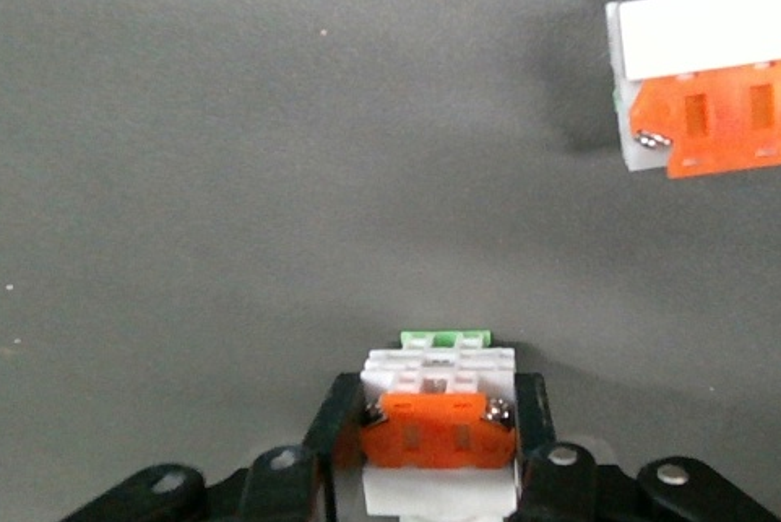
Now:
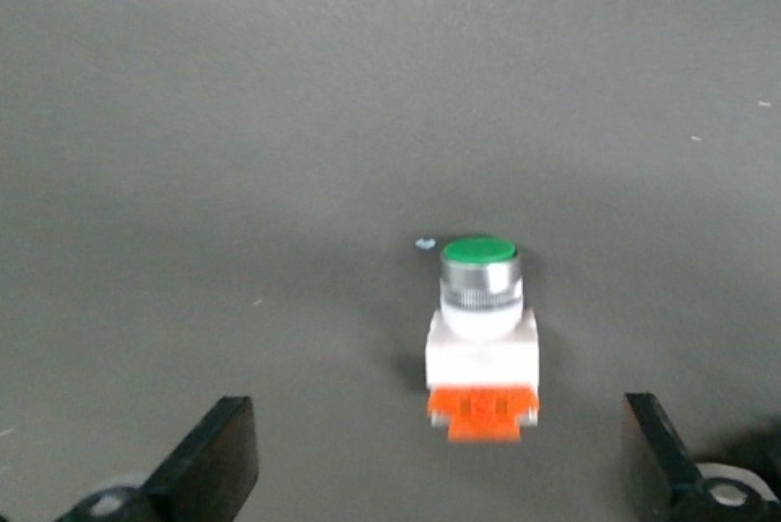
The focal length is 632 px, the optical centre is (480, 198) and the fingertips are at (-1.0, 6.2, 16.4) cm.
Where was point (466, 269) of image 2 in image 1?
out of view
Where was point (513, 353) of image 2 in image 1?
out of view
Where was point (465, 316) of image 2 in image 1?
out of view
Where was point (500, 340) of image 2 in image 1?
out of view
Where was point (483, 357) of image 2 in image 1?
[722, 11]
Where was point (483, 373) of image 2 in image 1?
[723, 46]
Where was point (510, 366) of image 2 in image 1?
[774, 24]
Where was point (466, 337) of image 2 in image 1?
out of view
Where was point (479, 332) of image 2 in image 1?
out of view
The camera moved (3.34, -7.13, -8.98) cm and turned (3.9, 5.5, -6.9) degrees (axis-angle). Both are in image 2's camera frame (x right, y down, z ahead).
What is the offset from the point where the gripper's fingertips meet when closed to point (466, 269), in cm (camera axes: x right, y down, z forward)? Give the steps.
Match in image 1: out of view, so can't triangulate
Depth ≈ 20.1 cm
Right of the camera = (x − centre x) × depth ÷ focal length = (466 − 480) × 20.1 ÷ 632 = -0.4 cm
Down from the camera = (y − centre y) × depth ÷ focal length = (269 − 198) × 20.1 ÷ 632 = 2.3 cm
From the fingertips = (right, down, depth) − fingertips = (-0.4, 2.3, 20.1) − (-1.0, 6.2, 16.4) = (0.6, -3.9, 3.7) cm
Between the fingers? no
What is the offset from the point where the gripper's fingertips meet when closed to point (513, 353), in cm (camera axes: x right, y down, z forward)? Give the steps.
Match in image 1: out of view, so can't triangulate
Depth ≈ 20.4 cm
Right of the camera = (x − centre x) × depth ÷ focal length = (513 − 480) × 20.4 ÷ 632 = 1.1 cm
Down from the camera = (y − centre y) × depth ÷ focal length = (353 − 198) × 20.4 ÷ 632 = 5.0 cm
From the fingertips = (right, down, depth) − fingertips = (1.1, 5.0, 20.4) − (-1.0, 6.2, 16.4) = (2.1, -1.2, 4.0) cm
Between the fingers? no
